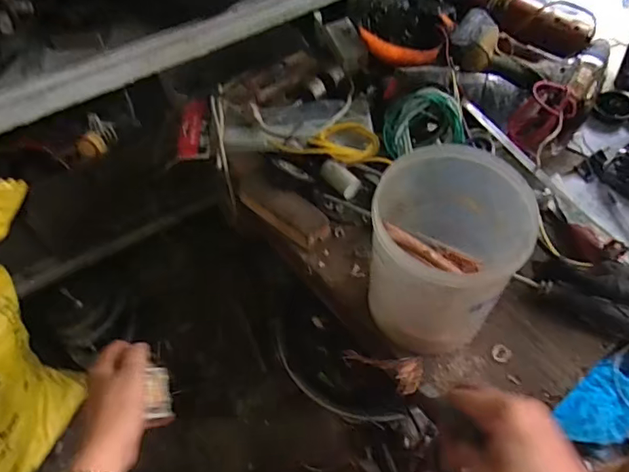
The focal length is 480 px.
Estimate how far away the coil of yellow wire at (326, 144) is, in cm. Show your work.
Edges: (275, 144), (379, 143)
Physical size ≈ 14.0 cm
Size in pixels = sqrt((379 - 275)^2 + (144 - 143)^2) = 104 px
Depth = focal length * physical size / size in pixels = 480 * 14.0 / 104 = 64.6 cm
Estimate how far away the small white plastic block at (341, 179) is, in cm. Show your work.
Edges: (323, 162), (357, 193)
Physical size ≈ 6.0 cm
Size in pixels = sqrt((357 - 323)^2 + (193 - 162)^2) = 46 px
Depth = focal length * physical size / size in pixels = 480 * 6.0 / 46 = 62.6 cm
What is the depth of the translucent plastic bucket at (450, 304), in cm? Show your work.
Edges: (447, 143), (447, 352)
Physical size ≈ 20.1 cm
Size in pixels = 352 - 143 = 209 px
Depth = focal length * physical size / size in pixels = 480 * 20.1 / 209 = 46.2 cm
